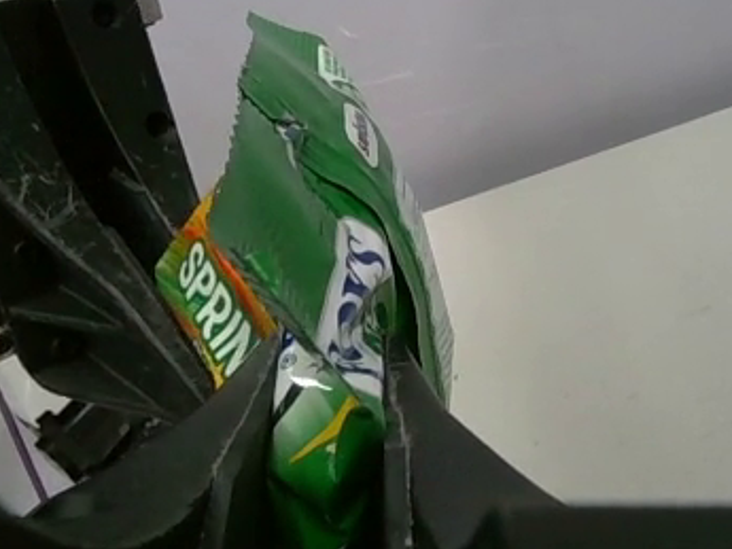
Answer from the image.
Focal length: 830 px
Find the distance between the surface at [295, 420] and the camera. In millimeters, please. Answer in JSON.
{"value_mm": 111}
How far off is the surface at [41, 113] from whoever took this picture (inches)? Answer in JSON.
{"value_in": 8.7}
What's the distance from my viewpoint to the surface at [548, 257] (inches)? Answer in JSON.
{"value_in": 30.8}
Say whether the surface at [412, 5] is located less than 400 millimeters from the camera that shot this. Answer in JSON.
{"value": false}
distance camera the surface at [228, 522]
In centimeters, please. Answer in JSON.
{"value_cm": 7.5}
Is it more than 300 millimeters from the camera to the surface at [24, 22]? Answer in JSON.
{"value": false}
